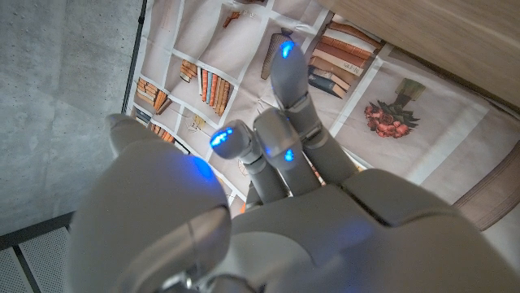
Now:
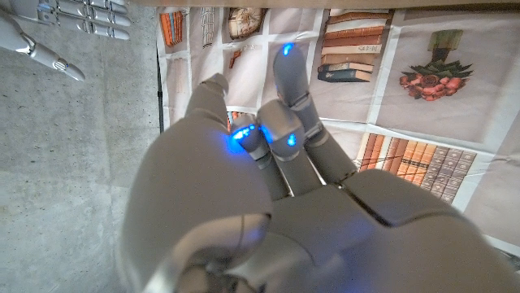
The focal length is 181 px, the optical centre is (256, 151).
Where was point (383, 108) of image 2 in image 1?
[344, 127]
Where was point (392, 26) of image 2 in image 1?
[377, 56]
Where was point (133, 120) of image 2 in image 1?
[102, 37]
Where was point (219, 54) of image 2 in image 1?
[217, 7]
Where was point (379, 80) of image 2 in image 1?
[349, 101]
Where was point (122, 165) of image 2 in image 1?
[76, 82]
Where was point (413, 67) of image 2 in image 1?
[379, 101]
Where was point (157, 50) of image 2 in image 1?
out of view
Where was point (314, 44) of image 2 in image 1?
[309, 41]
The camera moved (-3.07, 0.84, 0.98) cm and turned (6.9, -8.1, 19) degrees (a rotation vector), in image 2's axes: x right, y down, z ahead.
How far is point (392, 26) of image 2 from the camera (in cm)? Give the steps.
Same point in image 1: (377, 56)
Lens distortion: small, but non-square pixels can throw off triangulation
Estimated depth ≈ 37.8 cm
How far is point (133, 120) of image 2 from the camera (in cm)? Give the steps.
Same point in image 1: (102, 37)
Lens distortion: small, but non-square pixels can throw off triangulation
Estimated depth ≈ 86.8 cm
